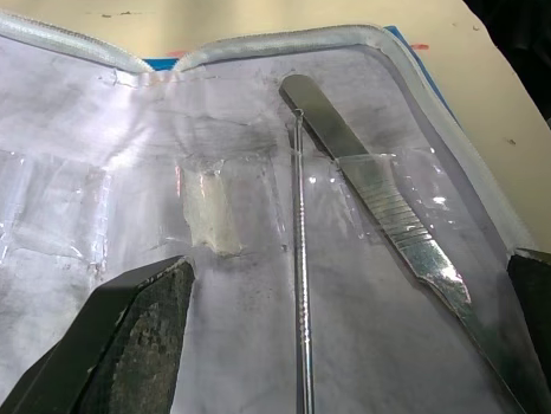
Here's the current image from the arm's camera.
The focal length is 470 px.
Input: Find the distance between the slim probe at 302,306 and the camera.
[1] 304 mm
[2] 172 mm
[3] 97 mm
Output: 3
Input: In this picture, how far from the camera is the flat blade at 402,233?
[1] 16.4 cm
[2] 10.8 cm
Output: 2
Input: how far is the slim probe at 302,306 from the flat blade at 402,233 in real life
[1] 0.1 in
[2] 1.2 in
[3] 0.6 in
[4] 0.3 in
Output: 2
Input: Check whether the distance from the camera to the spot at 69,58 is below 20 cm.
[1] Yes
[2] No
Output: 1
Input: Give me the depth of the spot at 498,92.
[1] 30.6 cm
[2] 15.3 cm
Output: 2
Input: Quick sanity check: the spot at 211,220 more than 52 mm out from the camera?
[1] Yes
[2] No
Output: 1
